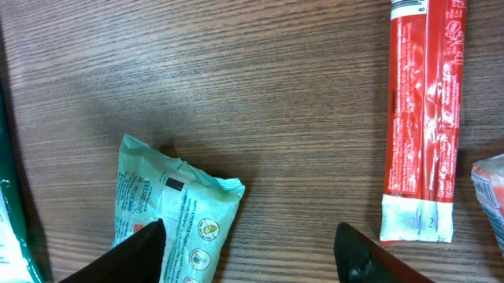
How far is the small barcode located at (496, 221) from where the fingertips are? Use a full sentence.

The gap between the jaw tips and the small barcode located at (496, 221) is about 10.8 centimetres.

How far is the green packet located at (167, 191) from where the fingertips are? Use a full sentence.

The gap between the jaw tips and the green packet located at (167, 191) is about 6.6 centimetres.

